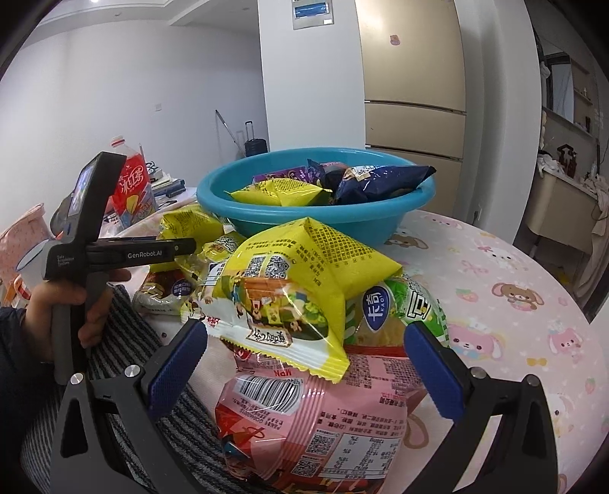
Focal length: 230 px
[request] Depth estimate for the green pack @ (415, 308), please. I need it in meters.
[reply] Roughly 0.152 m.
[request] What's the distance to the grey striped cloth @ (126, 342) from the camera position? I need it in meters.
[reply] Estimated at 0.165 m.
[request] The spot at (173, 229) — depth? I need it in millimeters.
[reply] 229 mm from the camera.
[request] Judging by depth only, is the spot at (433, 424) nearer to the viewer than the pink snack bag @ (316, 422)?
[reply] No
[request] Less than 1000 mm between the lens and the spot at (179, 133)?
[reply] No
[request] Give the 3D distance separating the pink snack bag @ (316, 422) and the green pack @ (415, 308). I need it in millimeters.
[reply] Just about 113 mm.
